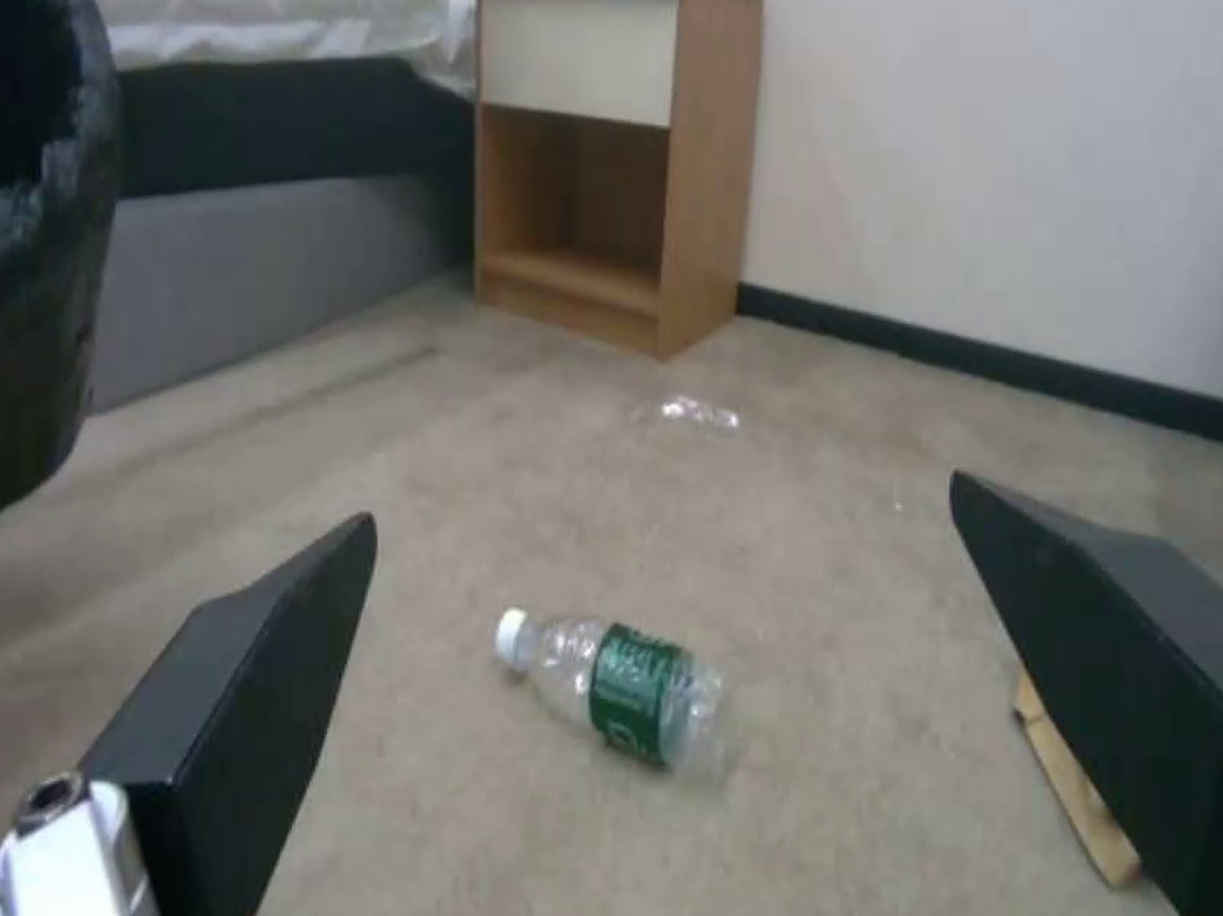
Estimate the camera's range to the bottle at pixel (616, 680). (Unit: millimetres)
486 millimetres
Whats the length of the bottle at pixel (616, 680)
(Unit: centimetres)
17.3 centimetres
